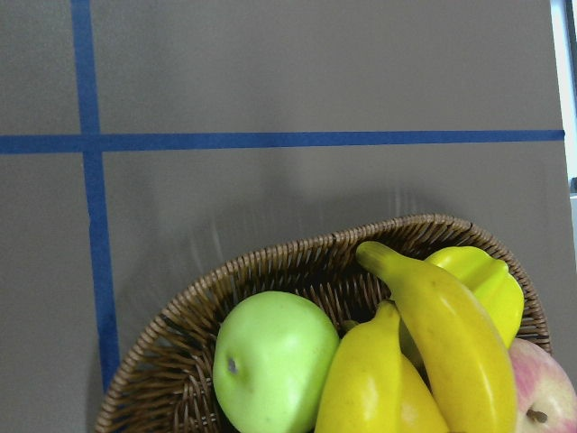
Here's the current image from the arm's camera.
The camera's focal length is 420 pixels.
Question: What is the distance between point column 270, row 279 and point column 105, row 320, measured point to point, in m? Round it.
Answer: about 0.10 m

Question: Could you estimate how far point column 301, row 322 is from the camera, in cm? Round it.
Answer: about 21 cm

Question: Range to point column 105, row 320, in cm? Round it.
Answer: about 23 cm

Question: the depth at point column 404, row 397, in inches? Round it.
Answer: about 8 in

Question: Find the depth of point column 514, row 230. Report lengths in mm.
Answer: about 357 mm

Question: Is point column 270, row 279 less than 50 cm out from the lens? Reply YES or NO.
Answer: YES

